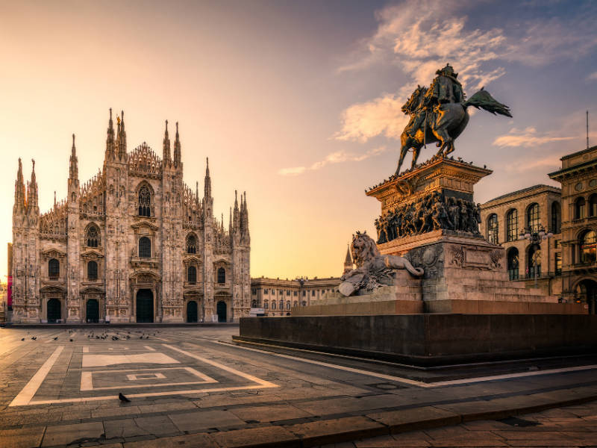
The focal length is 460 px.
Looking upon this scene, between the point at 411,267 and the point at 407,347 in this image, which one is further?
the point at 411,267

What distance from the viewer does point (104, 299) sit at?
50875mm

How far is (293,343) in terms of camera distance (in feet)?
43.8

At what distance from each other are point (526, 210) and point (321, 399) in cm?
5102

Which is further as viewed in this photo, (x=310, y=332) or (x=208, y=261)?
(x=208, y=261)

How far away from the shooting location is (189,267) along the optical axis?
56.8 m

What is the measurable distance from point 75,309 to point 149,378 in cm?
4570

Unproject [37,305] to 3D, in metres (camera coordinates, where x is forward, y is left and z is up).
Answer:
(47.25, 26.76, -8.31)

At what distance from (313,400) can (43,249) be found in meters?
50.2

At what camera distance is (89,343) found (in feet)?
61.5

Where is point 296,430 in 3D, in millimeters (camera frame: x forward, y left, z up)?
(4973, 20, -2228)

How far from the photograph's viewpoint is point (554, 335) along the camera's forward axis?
1040cm

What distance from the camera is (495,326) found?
368 inches

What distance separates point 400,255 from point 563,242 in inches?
1392

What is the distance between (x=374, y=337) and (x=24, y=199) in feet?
165

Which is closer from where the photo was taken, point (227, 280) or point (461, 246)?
point (461, 246)

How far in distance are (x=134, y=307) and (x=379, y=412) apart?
51.2 m

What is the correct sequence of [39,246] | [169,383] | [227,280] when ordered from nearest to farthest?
[169,383]
[39,246]
[227,280]

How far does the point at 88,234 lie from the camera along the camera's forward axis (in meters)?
51.4

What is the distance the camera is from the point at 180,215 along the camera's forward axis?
55.5 metres

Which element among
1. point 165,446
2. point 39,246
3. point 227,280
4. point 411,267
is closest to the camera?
point 165,446

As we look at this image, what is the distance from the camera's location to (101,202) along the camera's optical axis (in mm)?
52594

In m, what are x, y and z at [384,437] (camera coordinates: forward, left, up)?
(5.04, -0.94, -2.33)
